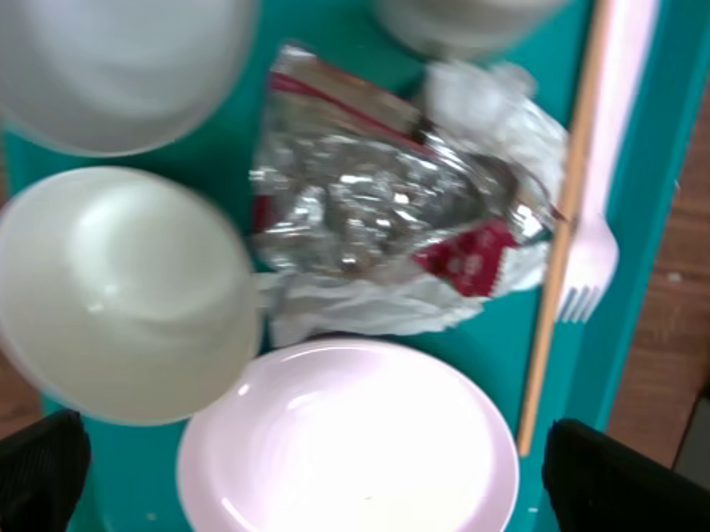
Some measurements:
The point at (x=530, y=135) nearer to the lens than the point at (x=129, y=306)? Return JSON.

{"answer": true}

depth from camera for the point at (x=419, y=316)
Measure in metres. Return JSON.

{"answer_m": 0.223}

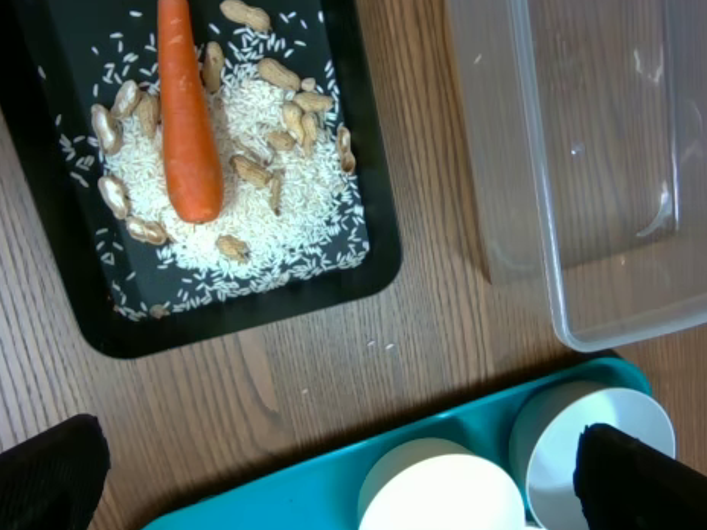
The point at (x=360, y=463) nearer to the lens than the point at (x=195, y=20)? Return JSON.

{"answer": false}

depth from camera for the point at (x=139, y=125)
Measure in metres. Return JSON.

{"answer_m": 0.280}

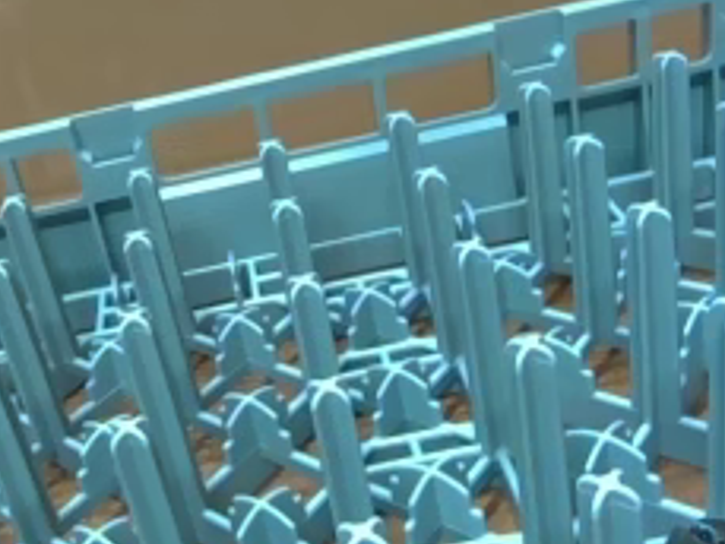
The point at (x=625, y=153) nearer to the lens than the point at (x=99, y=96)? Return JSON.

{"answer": true}

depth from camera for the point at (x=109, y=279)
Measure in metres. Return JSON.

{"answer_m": 0.463}

